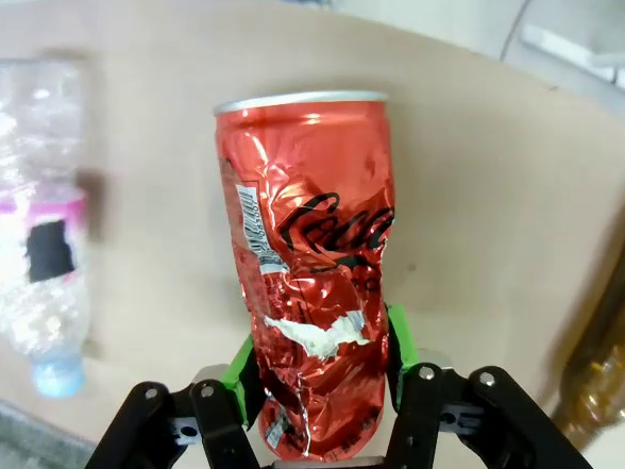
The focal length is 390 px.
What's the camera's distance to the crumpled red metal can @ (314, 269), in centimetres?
about 10.3 cm
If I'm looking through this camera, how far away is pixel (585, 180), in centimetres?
about 14.5 cm
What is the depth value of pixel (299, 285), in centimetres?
about 10.4 cm
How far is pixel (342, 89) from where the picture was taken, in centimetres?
about 14.4 cm
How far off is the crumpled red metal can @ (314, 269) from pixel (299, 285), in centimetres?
about 0.6 cm
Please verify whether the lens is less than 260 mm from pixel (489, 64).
yes
